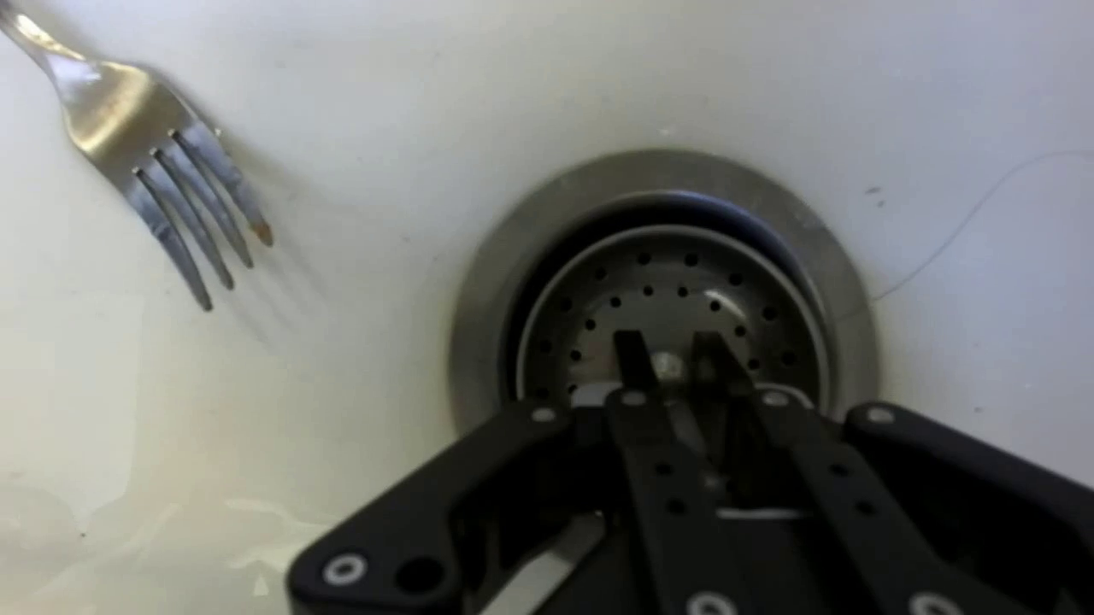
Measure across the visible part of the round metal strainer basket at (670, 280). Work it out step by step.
Physical size ≈ 7.3 cm
Edges: (530, 312), (810, 314)
Apparent size = √((810 - 530)² + (314 - 312)²) = 280 px
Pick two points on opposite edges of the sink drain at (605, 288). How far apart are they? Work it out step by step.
Physical size ≈ 10.3 cm
Edges: (461, 292), (860, 281)
Apparent size = √((860 - 461)² + (292 - 281)²) = 399 px
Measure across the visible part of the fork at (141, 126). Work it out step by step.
Physical size ≈ 2.7 cm
Edges: (93, 164), (180, 96)
Apparent size = √((180 - 93)² + (164 - 96)²) = 110 px
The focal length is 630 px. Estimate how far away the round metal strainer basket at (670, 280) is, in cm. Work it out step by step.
Distance = focal length · physical size / apparent size = 630 · 7.3 / 280 = 16.4 cm
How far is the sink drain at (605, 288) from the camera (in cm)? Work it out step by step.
Distance = focal length · physical size / apparent size = 630 · 10.3 / 399 = 16.3 cm
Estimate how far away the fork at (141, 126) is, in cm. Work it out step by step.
Distance = focal length · physical size / apparent size = 630 · 2.7 / 110 = 15.5 cm
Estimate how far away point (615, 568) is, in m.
0.085
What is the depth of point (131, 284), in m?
0.155
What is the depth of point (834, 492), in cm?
9.2
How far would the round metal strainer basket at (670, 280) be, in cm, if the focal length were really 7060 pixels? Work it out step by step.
Distance = focal length · physical size / apparent size = 7060 · 7.3 / 280 = 184.1 cm
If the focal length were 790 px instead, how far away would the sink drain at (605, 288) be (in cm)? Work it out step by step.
Distance = focal length · physical size / apparent size = 790 · 10.3 / 399 = 20.4 cm
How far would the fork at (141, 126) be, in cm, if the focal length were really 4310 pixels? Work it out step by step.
Distance = focal length · physical size / apparent size = 4310 · 2.7 / 110 = 105.8 cm
